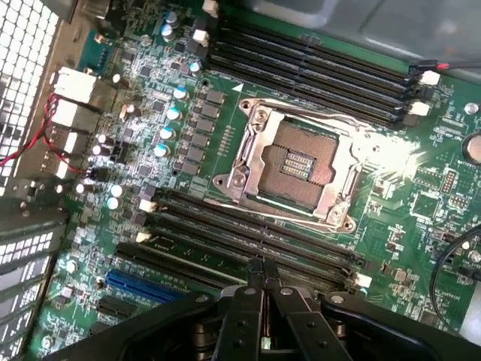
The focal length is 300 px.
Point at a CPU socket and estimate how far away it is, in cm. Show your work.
Location: (301, 157)
Edges: (239, 148), (357, 179)
Apparent span = sqrt((357 - 239)^2 + (179 - 148)^2) = 122 px
True span: about 8.2 cm
Distance = focal length * true span / apparent span = 300 * 8.2 / 122 = 20.2 cm
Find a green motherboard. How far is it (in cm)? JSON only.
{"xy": [416, 198], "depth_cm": 20.0}
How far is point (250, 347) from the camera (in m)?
0.072
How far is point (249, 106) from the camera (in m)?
0.203
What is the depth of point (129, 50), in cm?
20.8
